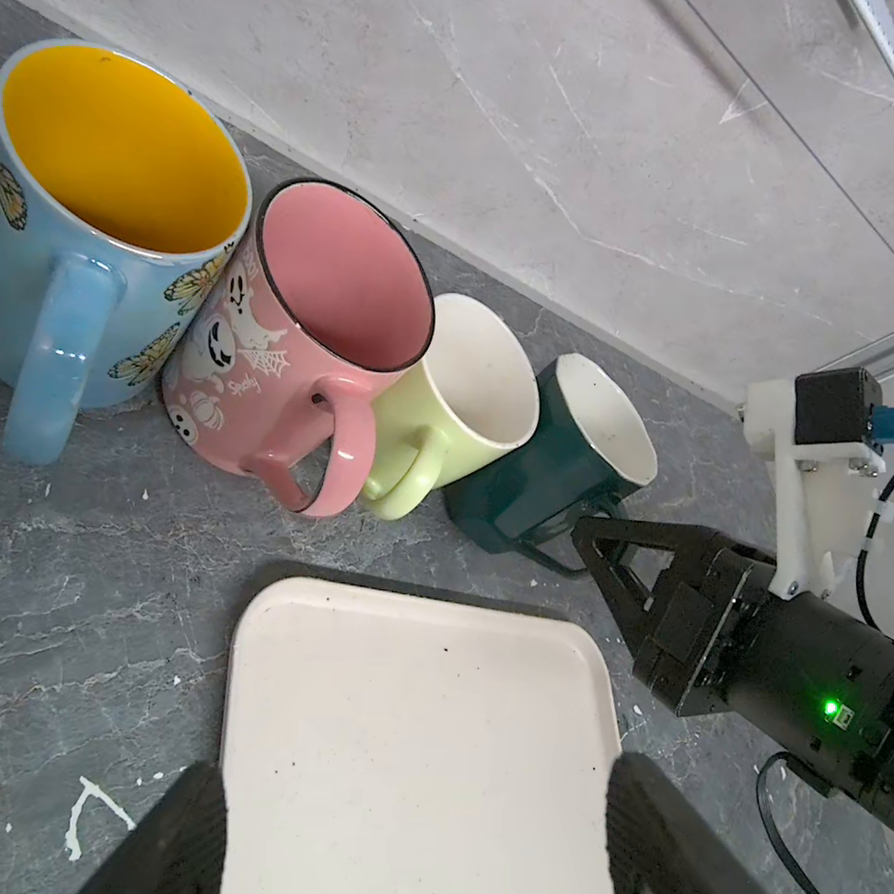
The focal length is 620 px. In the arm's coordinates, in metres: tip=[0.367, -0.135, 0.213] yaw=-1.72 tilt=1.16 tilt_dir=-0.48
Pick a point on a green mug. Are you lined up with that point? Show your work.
Green mug: at (583, 463)
Going straight down, the gripper lands at: (89, 853)
Error right in the image ≈ 0.180 m
Error up in the image ≈ 0.169 m
Image right, in the arm's axes = (cos(yaw), sin(yaw)) = (cos(-1.72), sin(-1.72)) = (-0.149, -0.989)
Image up, in the arm's axes = (-sin(yaw), cos(yaw)) = (0.989, -0.149)
Move = error right * image right + error up * image up = 0.180 * (-0.149, -0.989) + 0.169 * (0.989, -0.149) = (0.140, -0.203) m
Goal = tip + move = (0.367, -0.135) + (0.140, -0.203) = (0.507, -0.338) m
Distance to move = sqrt(0.140^2 + (-0.203)^2) = 0.247 m
Lined up (within 0.02 m)? 0.247 >= 0.02, so no
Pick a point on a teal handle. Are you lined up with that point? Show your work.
Teal handle: at (86, 290)
Going straight down, the gripper lands at: (89, 853)
Error right in the image ≈ -0.064 m
Error up in the image ≈ 0.137 m
Image right, in the arm's axes = (cos(yaw), sin(yaw)) = (cos(-1.72), sin(-1.72)) = (-0.149, -0.989)
Image up, in the arm's axes = (-sin(yaw), cos(yaw)) = (0.989, -0.149)
Move = error right * image right + error up * image up = -0.064 * (-0.149, -0.989) + 0.137 * (0.989, -0.149) = (0.145, 0.043) m
Goal = tip + move = (0.367, -0.135) + (0.145, 0.043) = (0.512, -0.092) m
Distance to move = sqrt(0.145^2 + 0.043^2) = 0.151 m
Lined up (within 0.02 m)? 0.151 >= 0.02, so no
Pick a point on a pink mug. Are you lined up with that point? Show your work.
Pink mug: at (307, 378)
Going straight down, the gripper lands at: (89, 853)
Error right in the image ≈ 0.015 m
Error up in the image ≈ 0.147 m
Image right, in the arm's axes = (cos(yaw), sin(yaw)) = (cos(-1.72), sin(-1.72)) = (-0.149, -0.989)
Image up, in the arm's axes = (-sin(yaw), cos(yaw)) = (0.989, -0.149)
Move = error right * image right + error up * image up = 0.015 * (-0.149, -0.989) + 0.147 * (0.989, -0.149) = (0.143, -0.037) m
Goal = tip + move = (0.367, -0.135) + (0.143, -0.037) = (0.510, -0.172) m
Distance to move = sqrt(0.143^2 + (-0.037)^2) = 0.148 m
Lined up (within 0.02 m)? 0.148 >= 0.02, so no
